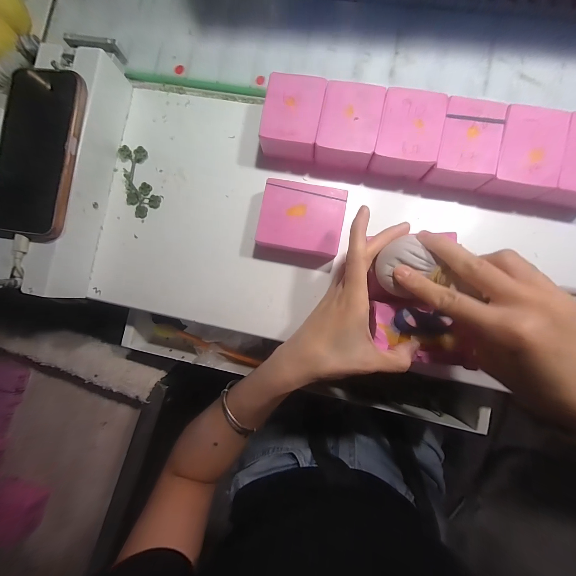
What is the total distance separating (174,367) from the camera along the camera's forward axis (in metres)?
0.372

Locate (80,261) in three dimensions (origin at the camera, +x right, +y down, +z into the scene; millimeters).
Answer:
(-223, -28, 267)

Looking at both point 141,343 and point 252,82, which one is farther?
point 141,343

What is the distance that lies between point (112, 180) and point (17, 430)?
0.444 meters

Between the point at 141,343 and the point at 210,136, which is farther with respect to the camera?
the point at 141,343

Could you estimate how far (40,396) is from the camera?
1.331 feet

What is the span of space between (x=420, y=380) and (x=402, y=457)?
0.405 ft

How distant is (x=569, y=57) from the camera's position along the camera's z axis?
0.249 meters

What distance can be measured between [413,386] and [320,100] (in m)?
0.349

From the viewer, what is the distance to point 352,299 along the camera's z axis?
0.646 ft

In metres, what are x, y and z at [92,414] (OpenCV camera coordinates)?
(-0.304, 0.197, 0.388)

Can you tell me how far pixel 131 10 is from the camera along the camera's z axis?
288 millimetres

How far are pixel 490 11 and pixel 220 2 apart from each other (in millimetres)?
297

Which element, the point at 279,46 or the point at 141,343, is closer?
the point at 279,46

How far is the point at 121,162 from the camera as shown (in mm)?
289

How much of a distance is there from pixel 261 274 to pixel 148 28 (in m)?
0.312

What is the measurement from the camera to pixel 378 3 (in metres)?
0.276

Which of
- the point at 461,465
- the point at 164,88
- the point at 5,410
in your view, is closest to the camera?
the point at 164,88

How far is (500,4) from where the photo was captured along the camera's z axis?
0.267 m

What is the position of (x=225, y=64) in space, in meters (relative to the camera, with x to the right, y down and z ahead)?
(-0.070, -0.249, 0.277)

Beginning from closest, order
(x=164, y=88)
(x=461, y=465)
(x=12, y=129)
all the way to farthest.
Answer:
(x=12, y=129) < (x=164, y=88) < (x=461, y=465)

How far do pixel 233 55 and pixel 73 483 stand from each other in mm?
627

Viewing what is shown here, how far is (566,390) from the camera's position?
0.138 metres
